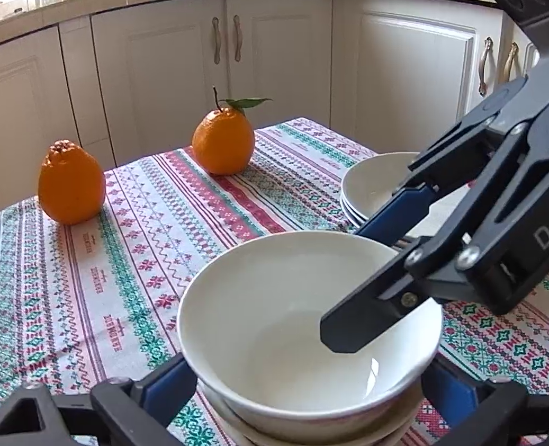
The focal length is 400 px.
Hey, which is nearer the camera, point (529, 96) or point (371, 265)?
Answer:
Point (529, 96)
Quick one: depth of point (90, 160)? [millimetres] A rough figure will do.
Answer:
402 mm
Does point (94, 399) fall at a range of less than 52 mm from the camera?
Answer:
No
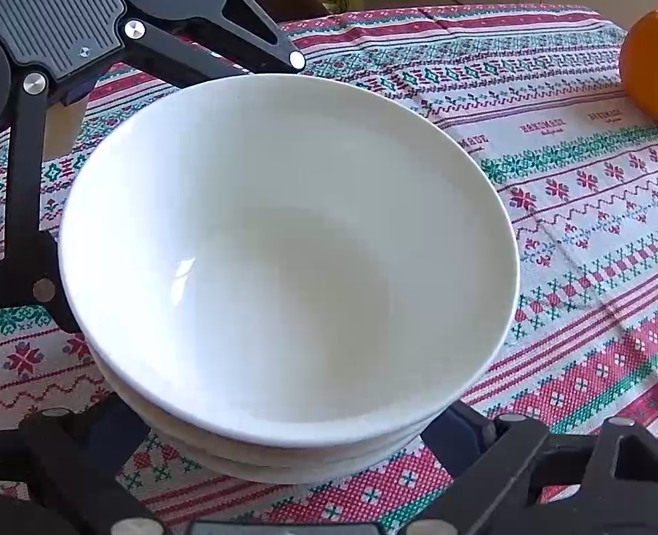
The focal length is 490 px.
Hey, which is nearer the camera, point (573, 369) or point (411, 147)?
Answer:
Point (411, 147)
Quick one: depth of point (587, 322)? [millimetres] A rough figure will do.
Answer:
212 mm
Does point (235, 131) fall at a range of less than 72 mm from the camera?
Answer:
No
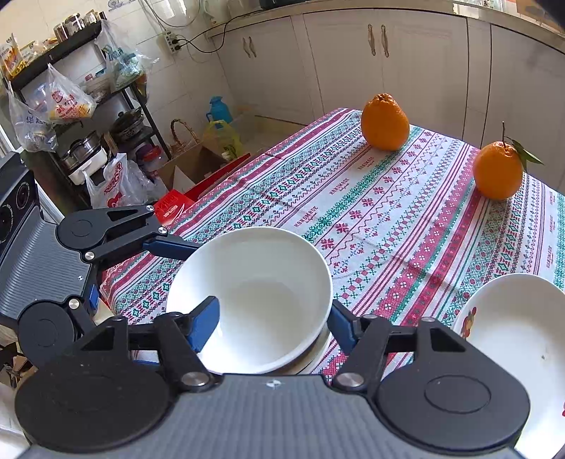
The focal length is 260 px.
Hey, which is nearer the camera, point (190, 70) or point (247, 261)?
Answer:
Point (247, 261)
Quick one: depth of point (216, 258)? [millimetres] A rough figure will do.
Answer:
179 mm
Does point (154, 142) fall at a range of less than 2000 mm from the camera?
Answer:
Yes
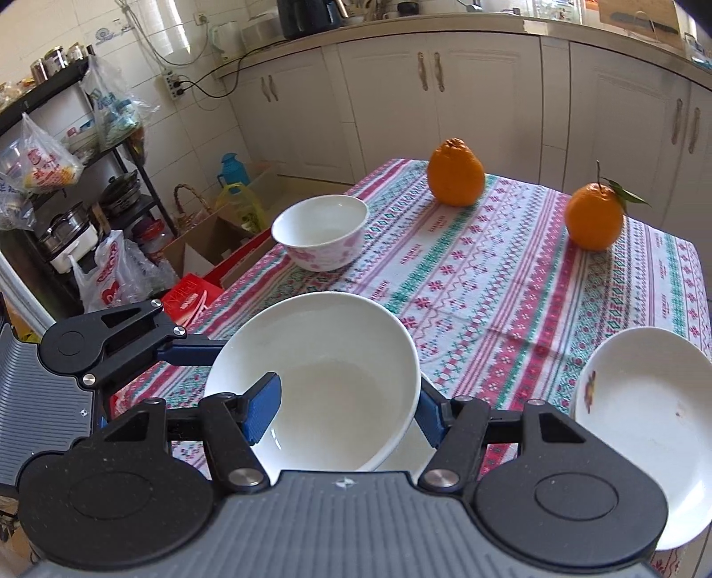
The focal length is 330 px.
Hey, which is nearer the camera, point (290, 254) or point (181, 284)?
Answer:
Point (290, 254)
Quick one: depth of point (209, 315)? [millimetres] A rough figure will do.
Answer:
379 mm
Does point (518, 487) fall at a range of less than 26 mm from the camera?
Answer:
No
